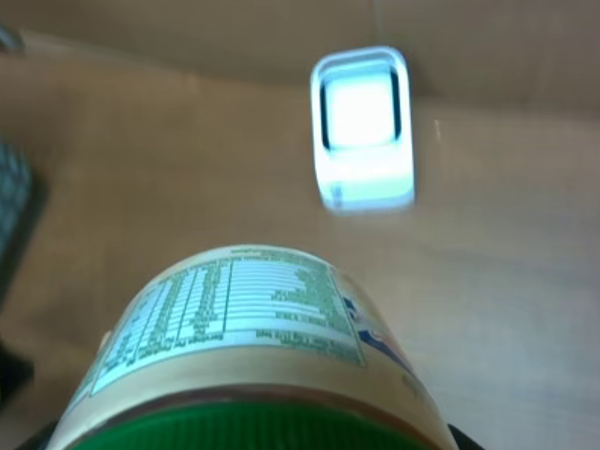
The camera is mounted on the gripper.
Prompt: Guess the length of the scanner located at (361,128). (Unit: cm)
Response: About 15.2 cm.

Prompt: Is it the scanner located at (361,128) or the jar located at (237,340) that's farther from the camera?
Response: The scanner.

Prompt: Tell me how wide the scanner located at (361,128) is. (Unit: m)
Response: roughly 0.088 m

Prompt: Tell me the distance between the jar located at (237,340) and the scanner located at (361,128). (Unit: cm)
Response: Around 40.5 cm, point to point.

